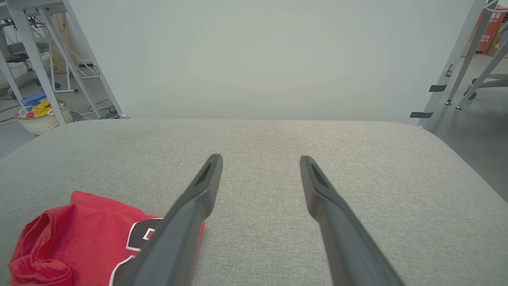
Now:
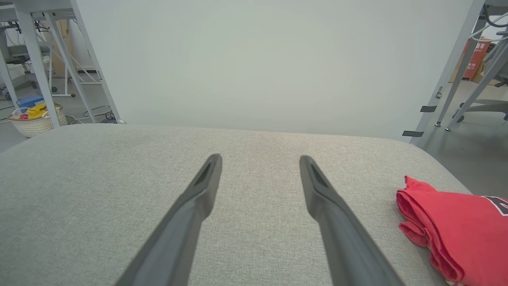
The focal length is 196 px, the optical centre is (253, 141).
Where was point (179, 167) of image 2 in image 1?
[179, 161]
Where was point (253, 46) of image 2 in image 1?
[250, 30]
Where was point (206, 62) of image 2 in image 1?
[203, 50]
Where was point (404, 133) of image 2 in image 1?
[411, 115]
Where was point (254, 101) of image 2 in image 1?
[254, 89]
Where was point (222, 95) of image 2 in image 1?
[221, 84]
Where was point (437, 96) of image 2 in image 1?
[447, 74]
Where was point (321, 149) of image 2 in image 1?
[323, 136]
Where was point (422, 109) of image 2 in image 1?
[431, 89]
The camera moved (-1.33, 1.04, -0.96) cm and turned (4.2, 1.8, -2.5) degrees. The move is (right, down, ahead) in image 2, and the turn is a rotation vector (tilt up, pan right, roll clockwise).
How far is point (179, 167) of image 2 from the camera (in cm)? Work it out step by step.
In image 1: (179, 161)
Lens distortion: small
Corrected for the turn = (179, 161) rotated by (-4.2, -1.8, 2.5) degrees = (170, 173)
Shift in x = 170 - 179 = -9 px, too small to triangulate
Estimated depth ≈ 37.6 cm
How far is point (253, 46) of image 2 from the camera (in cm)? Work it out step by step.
In image 1: (250, 30)
Lens distortion: small
Corrected for the turn = (250, 30) rotated by (-4.2, -1.8, 2.5) degrees = (248, 48)
Shift in x = 248 - 253 = -5 px, too small to triangulate
Estimated depth ≈ 60.4 cm
